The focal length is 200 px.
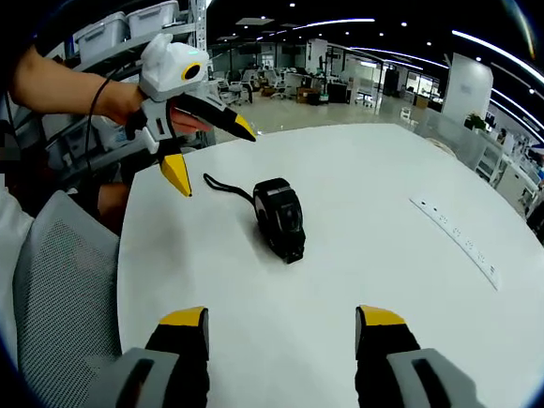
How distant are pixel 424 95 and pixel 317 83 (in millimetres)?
3166

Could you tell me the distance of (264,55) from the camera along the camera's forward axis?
4.831 meters

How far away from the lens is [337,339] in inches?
6.90

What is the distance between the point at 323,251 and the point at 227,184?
0.239 meters

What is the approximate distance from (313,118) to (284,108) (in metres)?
0.900

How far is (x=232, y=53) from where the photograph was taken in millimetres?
4619

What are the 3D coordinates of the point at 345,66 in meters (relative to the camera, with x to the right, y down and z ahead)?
(1.993, -3.946, 4.349)

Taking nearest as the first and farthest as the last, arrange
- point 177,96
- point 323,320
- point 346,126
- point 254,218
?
point 323,320 < point 177,96 < point 254,218 < point 346,126

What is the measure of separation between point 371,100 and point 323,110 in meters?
1.848

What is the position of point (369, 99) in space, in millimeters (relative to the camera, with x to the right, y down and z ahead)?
(2522, -2823, 4316)

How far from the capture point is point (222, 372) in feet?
0.489

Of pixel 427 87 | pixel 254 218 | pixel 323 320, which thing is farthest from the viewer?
pixel 427 87

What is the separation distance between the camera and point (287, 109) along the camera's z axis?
374.1 centimetres

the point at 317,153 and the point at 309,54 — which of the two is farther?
the point at 309,54

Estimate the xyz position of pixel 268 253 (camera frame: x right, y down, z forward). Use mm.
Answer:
(-5, 69, 271)

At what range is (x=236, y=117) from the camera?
0.880 ft

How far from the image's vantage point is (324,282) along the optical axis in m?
0.233

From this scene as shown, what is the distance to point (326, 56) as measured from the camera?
4.242 m

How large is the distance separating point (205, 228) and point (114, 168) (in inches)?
54.71

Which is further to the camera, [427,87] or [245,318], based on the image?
[427,87]

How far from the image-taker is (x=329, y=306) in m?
0.208

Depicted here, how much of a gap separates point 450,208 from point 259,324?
1.572 ft

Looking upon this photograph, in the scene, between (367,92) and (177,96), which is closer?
(177,96)
